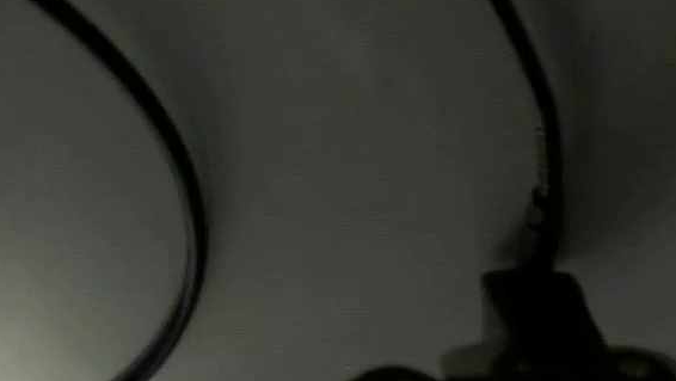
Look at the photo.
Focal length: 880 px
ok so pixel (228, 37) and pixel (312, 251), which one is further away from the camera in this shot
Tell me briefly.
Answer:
Pixel (312, 251) lies farther out.
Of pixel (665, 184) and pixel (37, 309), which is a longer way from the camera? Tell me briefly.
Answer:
Pixel (37, 309) lies farther out.
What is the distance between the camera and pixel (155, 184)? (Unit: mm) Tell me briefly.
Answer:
I'd estimate 159 mm.
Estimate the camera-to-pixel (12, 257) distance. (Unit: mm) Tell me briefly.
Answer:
Roughly 174 mm from the viewpoint.
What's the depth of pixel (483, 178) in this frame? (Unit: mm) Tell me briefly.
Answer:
It's about 156 mm away.
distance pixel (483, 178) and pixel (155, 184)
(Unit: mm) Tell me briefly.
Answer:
Roughly 59 mm in a straight line.
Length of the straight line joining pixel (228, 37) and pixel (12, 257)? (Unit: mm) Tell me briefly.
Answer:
70 mm
